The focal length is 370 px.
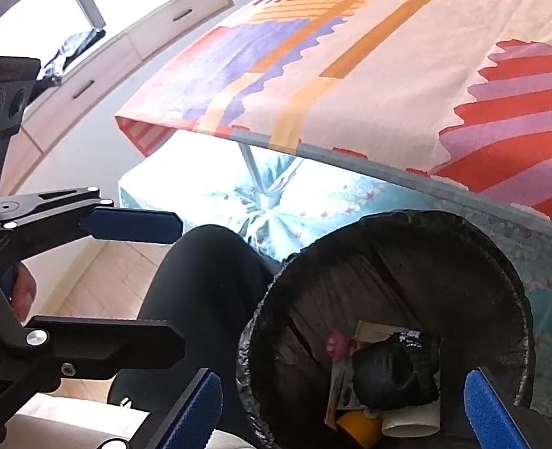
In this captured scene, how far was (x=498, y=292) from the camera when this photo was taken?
0.811 feet

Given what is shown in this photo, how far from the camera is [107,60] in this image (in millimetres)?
1332

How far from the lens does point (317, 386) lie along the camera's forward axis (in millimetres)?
352

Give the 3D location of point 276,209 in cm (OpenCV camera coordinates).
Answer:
(0.1, -2.5, 61.7)

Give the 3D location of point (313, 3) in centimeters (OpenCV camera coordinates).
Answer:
(3.4, -30.0, 43.5)

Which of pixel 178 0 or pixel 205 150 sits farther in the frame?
pixel 178 0

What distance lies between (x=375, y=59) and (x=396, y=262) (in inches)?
7.25

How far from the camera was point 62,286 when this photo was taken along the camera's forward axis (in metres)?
1.494

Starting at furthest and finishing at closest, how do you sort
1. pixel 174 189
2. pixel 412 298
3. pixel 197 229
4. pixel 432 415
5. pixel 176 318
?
pixel 174 189 > pixel 197 229 > pixel 176 318 > pixel 412 298 > pixel 432 415

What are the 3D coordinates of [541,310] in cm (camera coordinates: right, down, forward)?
(30.7, 9.3, 34.1)

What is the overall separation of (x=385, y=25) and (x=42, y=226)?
33.9 cm

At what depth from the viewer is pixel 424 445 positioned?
0.264 metres

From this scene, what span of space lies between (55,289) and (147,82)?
1.395 meters

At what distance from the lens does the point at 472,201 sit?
0.197 meters

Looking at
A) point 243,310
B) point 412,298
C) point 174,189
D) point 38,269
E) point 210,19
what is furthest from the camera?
point 210,19

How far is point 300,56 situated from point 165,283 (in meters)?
0.296

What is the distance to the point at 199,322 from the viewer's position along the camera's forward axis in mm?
389

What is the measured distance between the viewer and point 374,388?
0.288 metres

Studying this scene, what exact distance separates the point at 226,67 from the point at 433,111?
0.816ft

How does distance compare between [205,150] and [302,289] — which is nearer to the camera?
[302,289]

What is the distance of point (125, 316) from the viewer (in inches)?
50.32

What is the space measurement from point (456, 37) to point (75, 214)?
320mm

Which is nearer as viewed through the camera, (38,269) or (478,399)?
(478,399)
